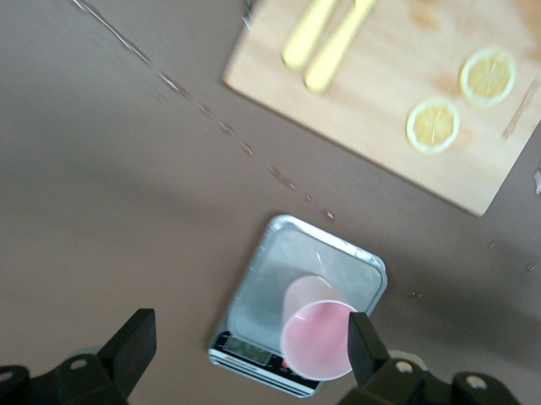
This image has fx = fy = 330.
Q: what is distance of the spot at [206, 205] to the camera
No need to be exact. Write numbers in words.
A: thirty-eight centimetres
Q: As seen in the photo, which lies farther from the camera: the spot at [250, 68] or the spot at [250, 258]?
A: the spot at [250, 258]
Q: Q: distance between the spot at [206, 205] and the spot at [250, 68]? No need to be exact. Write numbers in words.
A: sixteen centimetres
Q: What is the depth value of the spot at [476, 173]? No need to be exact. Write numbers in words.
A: thirty-eight centimetres
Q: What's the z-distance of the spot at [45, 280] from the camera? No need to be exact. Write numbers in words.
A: thirty-nine centimetres
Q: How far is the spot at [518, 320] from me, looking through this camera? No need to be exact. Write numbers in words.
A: forty-two centimetres
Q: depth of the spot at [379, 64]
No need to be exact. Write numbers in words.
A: thirty-four centimetres
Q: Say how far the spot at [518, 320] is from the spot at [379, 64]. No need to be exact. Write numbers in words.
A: thirty-seven centimetres
